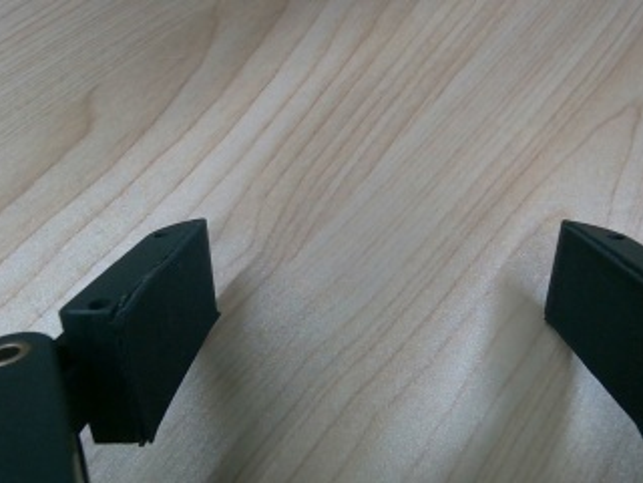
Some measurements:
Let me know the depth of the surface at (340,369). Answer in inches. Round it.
Close to 4 in.

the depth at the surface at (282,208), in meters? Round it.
It's roughly 0.12 m from the lens.

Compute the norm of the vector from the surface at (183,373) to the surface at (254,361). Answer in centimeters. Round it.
Roughly 2 cm in a straight line.

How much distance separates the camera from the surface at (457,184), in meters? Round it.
It's 0.12 m away.

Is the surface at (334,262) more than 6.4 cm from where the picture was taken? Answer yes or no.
yes

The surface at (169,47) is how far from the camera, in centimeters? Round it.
The depth is 14 cm.

